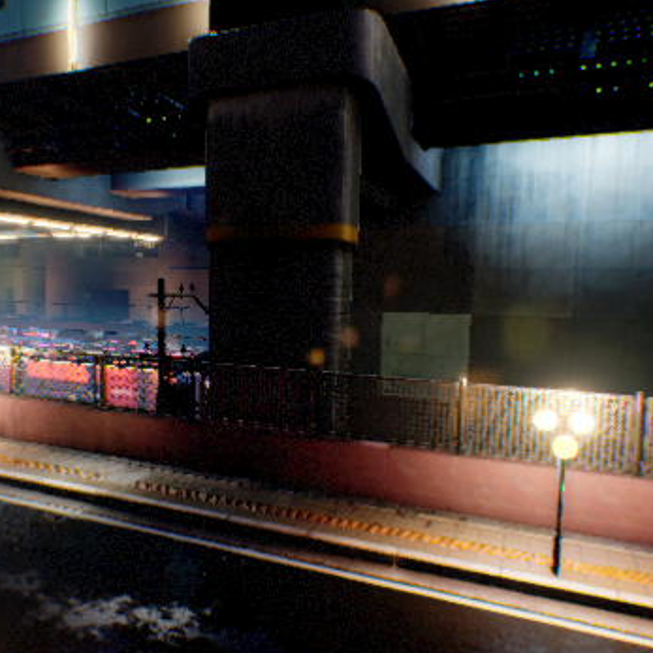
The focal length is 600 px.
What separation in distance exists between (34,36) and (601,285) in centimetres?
1809

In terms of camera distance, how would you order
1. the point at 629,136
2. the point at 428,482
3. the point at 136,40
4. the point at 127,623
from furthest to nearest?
the point at 629,136
the point at 136,40
the point at 428,482
the point at 127,623

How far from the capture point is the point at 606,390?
20.1m

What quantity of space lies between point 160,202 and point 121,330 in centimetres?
1374

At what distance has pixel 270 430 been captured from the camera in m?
11.6

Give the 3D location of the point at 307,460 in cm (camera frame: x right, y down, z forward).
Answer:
(-43, 251, 1124)

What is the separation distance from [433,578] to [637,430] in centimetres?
389

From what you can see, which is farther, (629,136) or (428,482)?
(629,136)

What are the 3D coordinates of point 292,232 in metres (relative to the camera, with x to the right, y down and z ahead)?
(-0.81, -1.98, 12.80)

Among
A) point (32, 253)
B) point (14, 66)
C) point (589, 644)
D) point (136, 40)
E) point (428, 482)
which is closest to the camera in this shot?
point (589, 644)

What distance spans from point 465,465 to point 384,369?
11829 mm

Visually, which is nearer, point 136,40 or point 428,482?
point 428,482

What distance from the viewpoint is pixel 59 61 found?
15345 mm

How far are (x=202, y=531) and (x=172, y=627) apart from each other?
2.76 metres

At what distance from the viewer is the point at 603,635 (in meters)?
7.47

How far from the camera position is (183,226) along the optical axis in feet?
111

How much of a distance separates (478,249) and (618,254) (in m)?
4.01

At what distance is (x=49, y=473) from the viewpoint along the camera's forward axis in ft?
37.2

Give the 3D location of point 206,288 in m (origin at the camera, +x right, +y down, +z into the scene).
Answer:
(-12.72, -3.83, 60.85)

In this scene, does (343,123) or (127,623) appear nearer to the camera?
(127,623)

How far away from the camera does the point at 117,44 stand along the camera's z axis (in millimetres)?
14768

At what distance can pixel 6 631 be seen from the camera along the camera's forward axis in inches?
252

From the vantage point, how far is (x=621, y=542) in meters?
9.69
